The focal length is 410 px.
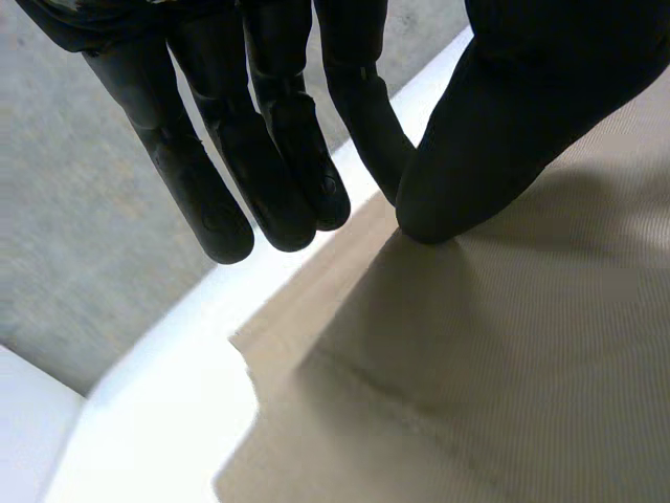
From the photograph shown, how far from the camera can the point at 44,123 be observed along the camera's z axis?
53.6 centimetres

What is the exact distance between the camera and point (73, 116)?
1.788 feet

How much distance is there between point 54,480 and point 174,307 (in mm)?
260

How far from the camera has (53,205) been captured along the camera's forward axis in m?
0.56

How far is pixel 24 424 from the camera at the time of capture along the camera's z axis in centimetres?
49.5

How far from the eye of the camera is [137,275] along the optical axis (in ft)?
2.02

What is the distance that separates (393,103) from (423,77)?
0.06m

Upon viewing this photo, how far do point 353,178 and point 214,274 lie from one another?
10.31 inches

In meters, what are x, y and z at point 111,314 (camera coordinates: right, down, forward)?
(-0.339, 0.091, 0.617)

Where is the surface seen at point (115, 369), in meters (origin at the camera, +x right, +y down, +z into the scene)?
(-0.330, 0.171, 0.611)

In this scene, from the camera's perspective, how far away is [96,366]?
0.63 meters

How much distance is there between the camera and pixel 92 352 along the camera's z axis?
24.43 inches

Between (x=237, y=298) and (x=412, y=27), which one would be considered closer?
(x=237, y=298)

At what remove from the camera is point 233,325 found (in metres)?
0.43

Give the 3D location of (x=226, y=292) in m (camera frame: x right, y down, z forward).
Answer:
(-0.140, 0.049, 0.527)

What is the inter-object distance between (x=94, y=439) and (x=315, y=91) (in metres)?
0.55

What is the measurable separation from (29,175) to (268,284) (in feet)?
1.22

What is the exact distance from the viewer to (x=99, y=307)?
0.61 m

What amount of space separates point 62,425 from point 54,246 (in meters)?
0.24
